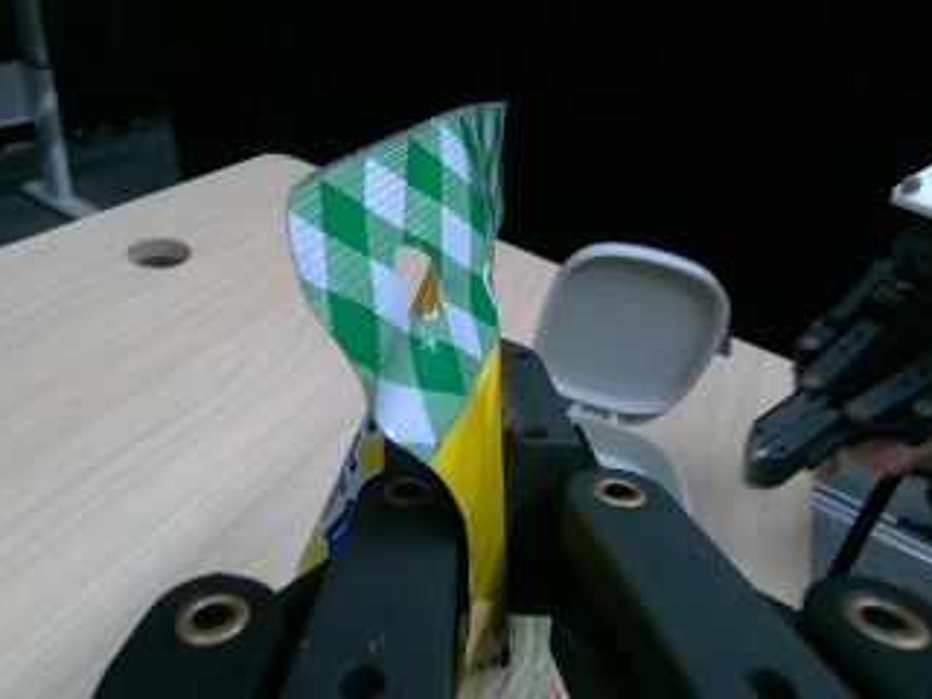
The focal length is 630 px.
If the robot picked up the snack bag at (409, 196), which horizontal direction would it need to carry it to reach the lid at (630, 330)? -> right
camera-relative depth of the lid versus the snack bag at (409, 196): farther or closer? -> farther
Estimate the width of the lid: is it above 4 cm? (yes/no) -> Yes.
